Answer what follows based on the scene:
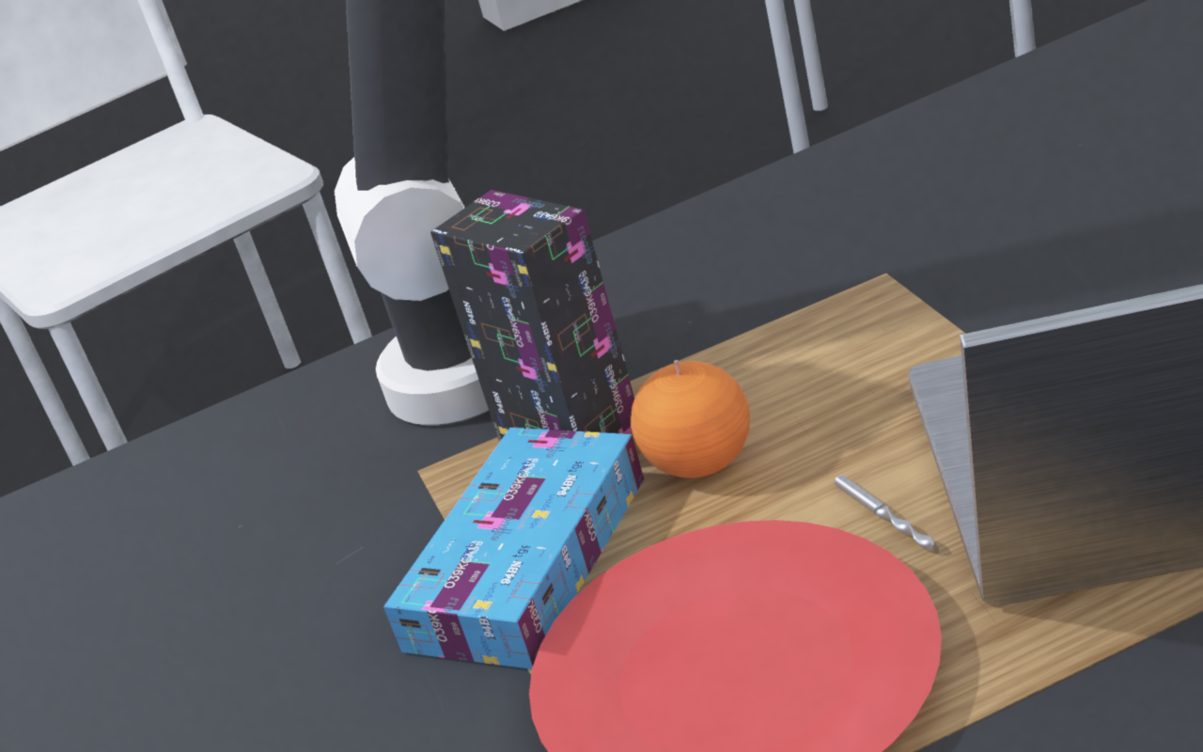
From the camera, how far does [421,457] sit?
115.3cm

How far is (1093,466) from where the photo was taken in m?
0.810

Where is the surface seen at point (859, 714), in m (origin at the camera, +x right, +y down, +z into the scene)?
(0.132, 0.173, 0.840)

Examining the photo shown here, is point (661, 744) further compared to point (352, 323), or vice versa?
point (352, 323)

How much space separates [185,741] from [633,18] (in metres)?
3.000

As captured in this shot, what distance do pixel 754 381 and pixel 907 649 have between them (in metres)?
0.306

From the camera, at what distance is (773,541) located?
0.966 m

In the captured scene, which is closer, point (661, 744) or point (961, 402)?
point (661, 744)

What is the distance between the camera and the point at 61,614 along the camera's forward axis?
1.097m

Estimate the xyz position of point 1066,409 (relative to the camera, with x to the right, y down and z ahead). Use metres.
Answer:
(0.218, 0.016, 0.775)

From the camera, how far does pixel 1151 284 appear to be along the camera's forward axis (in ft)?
3.677

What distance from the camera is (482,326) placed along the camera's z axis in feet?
3.534

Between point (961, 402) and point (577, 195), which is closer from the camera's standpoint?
point (961, 402)

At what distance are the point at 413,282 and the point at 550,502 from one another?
20.6cm

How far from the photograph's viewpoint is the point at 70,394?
288.3 cm

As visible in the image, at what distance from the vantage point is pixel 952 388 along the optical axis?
1052mm

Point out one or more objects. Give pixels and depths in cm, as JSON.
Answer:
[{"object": "box", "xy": [516, 546], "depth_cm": 97.8}]

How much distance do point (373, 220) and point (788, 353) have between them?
30.1 cm
